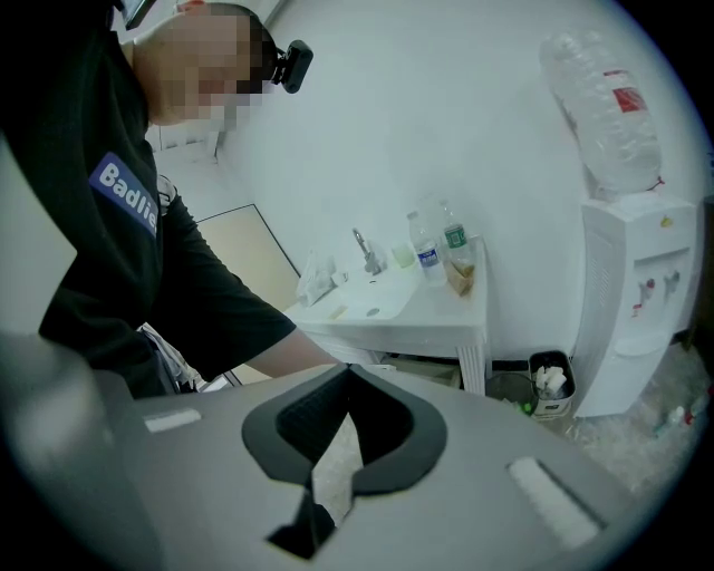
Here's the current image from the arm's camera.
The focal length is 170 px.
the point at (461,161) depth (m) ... 0.48
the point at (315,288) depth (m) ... 1.00
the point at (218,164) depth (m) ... 1.48
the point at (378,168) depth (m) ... 0.68
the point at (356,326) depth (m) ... 0.45
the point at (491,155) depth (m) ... 0.41
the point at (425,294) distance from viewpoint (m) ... 0.47
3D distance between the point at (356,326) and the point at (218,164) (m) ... 2.51
